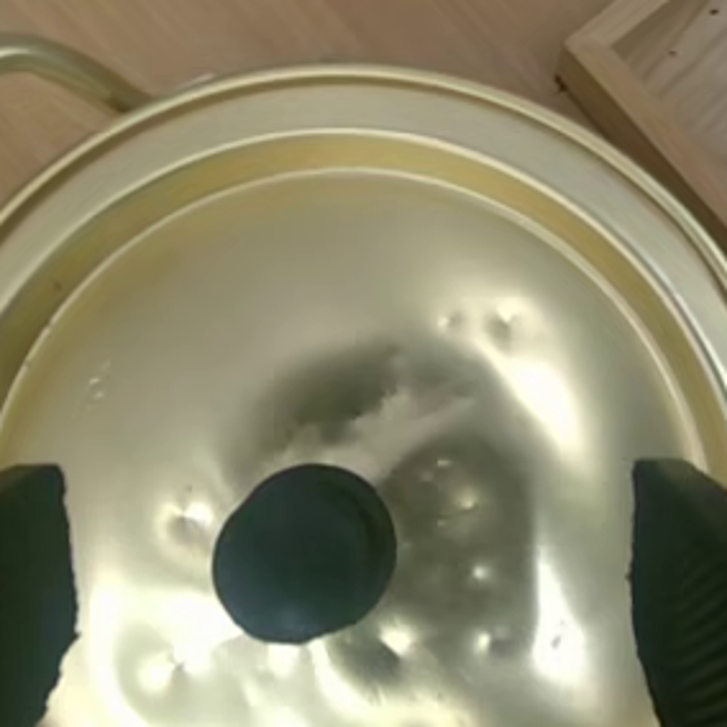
For my lab report, what is the width of the black knob? No need to be exact. Say it as you would aloud.
=> Three centimetres.
Which is at less depth: the gold pot or the black knob?
=> The black knob.
Any idea how far the gold pot @ (x=395, y=275) is from the black knob @ (x=303, y=561)? No need to be exact. Say it as you would aloud.
=> Six centimetres.
